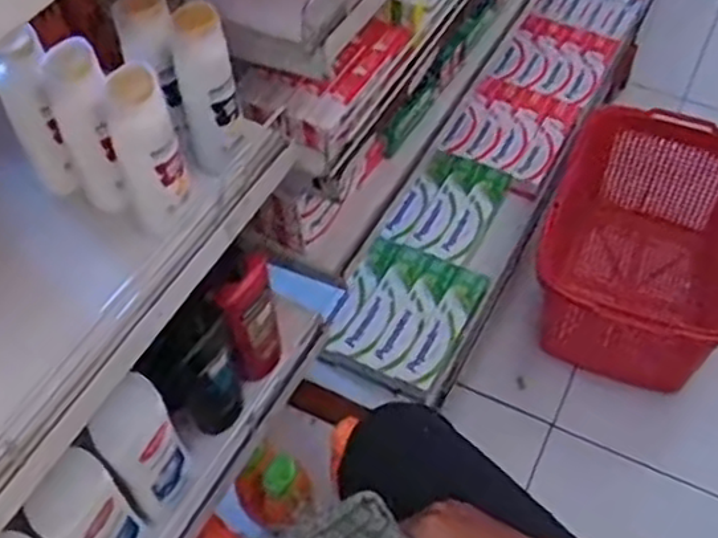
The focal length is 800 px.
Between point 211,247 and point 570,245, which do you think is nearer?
point 211,247

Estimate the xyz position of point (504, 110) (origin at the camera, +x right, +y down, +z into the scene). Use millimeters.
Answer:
(245, -268, 1337)

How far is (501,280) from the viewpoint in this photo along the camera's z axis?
1143 millimetres

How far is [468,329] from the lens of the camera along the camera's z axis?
1110 mm

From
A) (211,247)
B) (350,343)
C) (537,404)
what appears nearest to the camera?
(211,247)

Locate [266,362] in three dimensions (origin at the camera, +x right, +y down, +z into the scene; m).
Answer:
(-0.086, 0.087, 0.762)

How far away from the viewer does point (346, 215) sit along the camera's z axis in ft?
3.21

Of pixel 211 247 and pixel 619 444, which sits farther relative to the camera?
pixel 619 444

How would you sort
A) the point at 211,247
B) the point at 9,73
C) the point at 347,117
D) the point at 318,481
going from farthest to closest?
the point at 318,481
the point at 347,117
the point at 211,247
the point at 9,73

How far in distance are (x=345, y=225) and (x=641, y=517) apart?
0.64 meters

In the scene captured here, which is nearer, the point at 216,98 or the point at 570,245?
the point at 216,98

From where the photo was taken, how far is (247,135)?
0.59 metres

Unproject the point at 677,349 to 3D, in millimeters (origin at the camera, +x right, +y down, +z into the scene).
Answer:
(510, 129, 1263)

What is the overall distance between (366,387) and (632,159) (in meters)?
0.57

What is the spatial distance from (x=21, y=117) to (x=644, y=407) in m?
1.02

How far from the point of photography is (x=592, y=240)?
1292 millimetres

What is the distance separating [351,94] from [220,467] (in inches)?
14.25

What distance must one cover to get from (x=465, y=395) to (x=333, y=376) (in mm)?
238

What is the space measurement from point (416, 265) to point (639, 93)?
0.68 m

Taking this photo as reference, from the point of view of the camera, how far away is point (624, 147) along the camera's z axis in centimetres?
125.0

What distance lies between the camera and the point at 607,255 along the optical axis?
1.30 meters

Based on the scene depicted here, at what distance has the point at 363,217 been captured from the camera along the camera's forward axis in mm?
991

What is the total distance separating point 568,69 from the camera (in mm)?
1388
